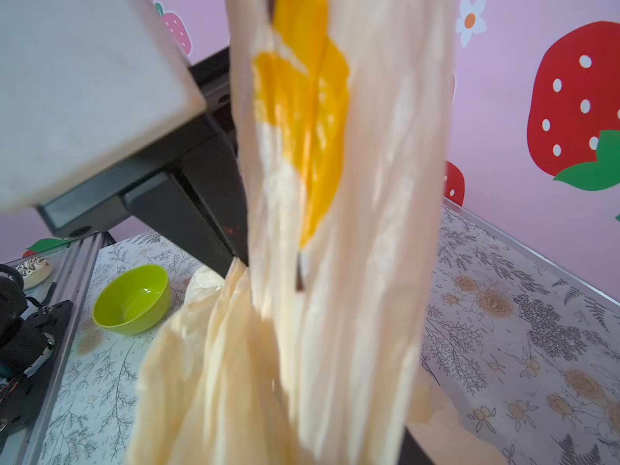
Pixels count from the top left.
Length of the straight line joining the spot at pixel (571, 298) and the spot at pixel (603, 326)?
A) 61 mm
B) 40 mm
B)
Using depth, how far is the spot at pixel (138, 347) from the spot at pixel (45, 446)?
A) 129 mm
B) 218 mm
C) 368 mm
A)
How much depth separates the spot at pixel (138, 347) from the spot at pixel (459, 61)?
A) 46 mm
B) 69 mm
B)
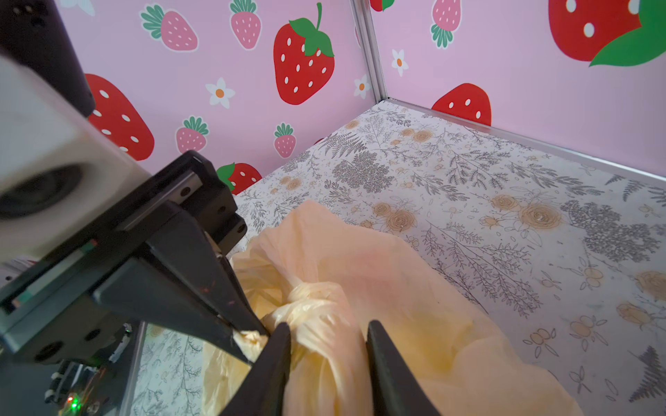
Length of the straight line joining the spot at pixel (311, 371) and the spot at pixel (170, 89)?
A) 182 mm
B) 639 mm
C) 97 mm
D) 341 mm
B)
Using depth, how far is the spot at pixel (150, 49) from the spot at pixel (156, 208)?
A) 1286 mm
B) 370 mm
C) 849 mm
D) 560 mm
D)
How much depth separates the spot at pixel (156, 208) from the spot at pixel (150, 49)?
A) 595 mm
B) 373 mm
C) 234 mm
B)
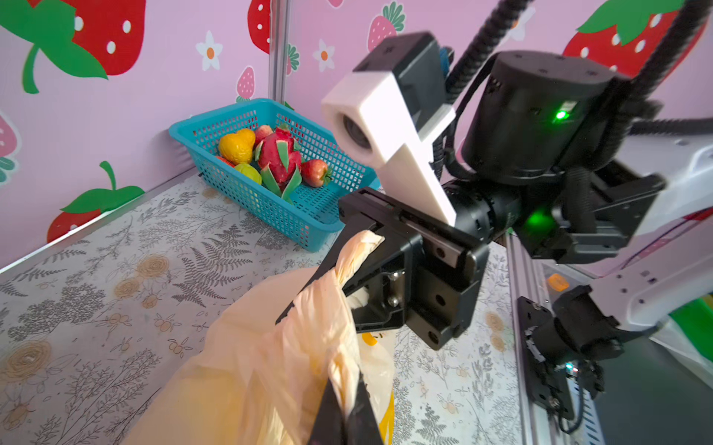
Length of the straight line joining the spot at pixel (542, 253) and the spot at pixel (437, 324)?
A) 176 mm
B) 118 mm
B)
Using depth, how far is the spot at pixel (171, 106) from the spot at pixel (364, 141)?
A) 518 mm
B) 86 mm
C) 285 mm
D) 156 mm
A)
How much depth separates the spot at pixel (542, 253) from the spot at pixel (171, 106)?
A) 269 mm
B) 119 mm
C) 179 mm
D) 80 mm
A)
